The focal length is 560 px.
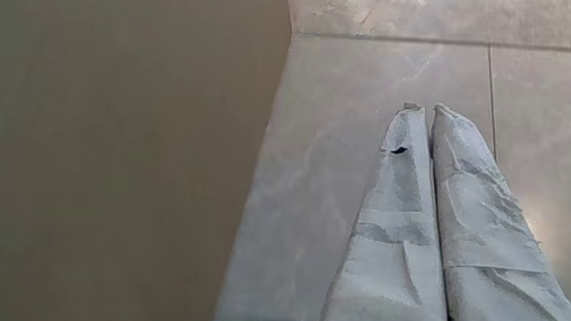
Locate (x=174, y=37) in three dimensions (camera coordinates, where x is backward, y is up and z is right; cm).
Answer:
(-61.6, 13.2, -11.6)

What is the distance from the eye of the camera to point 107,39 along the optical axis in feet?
1.603

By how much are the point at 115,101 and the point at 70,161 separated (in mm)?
79

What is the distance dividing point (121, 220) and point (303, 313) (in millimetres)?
348

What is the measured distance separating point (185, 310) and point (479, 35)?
31.65 inches

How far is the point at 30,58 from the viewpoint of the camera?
397 mm

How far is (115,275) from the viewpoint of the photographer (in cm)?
52.9

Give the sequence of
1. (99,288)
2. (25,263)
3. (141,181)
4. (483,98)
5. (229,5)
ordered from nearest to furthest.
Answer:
(25,263) < (99,288) < (141,181) < (229,5) < (483,98)

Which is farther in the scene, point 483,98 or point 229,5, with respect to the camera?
point 483,98

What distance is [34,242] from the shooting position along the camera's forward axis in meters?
0.417

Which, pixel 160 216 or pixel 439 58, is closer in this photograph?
pixel 160 216

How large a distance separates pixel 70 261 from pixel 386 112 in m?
0.674

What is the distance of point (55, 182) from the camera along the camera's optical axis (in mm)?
435

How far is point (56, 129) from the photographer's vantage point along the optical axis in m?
0.431

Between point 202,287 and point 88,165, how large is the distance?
0.322m

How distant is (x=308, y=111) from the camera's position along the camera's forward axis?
1.035 m

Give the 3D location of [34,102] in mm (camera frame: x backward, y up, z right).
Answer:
(-406, 39, -167)

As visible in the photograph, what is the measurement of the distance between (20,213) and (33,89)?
0.275 ft

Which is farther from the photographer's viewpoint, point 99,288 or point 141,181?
point 141,181

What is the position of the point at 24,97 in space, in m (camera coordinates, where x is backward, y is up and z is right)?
(-0.394, 0.041, -0.169)

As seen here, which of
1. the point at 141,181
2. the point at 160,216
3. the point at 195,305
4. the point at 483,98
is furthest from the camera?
the point at 483,98

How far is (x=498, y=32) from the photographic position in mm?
1118

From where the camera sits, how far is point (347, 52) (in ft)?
3.703
